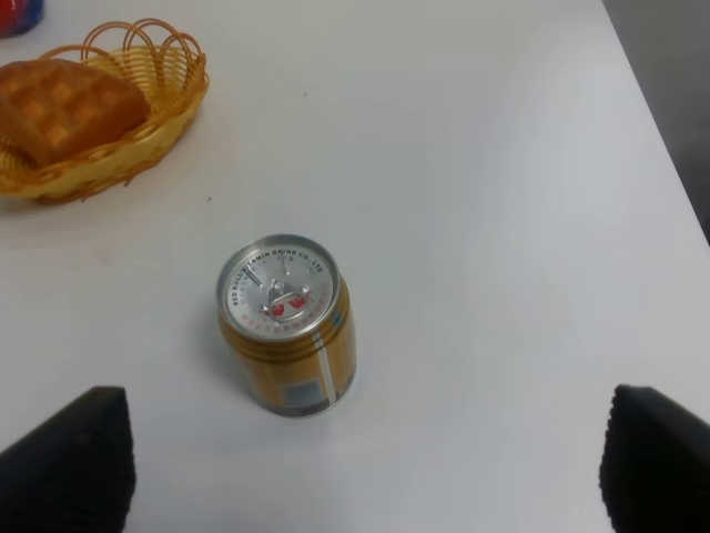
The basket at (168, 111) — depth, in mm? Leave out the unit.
451
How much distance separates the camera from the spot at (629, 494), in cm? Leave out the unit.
11.3
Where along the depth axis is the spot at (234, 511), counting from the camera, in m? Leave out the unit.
0.336
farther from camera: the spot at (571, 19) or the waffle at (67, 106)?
spot at (571, 19)
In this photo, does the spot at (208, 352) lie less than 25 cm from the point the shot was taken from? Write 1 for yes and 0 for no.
0
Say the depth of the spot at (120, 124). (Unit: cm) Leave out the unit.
46.3
